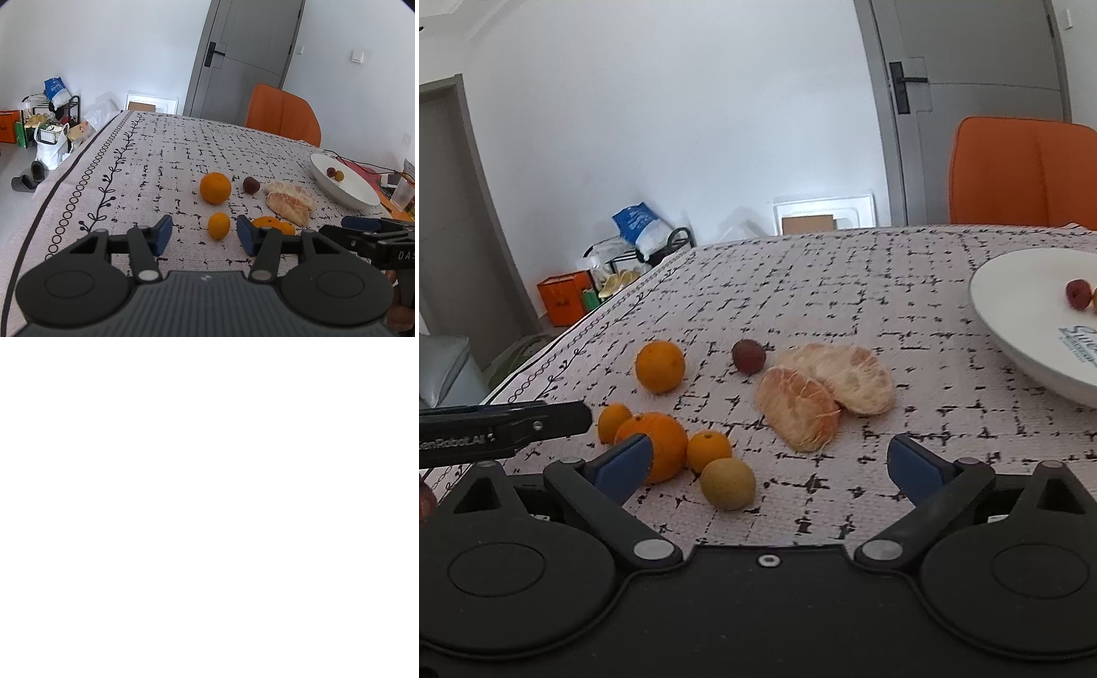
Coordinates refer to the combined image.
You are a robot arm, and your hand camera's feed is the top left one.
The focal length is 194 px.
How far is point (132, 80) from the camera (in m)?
1.45
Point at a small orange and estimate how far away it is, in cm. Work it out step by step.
Location: (219, 225)
Edge pixels: (218, 212), (218, 240)
Apparent span = 240 - 212 = 28 px
Physical span ≈ 2.8 cm
Distance from the camera = focal length · physical span / apparent span = 194 · 2.8 / 28 = 19.4 cm
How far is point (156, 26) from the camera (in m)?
1.23
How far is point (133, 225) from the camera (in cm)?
17.4
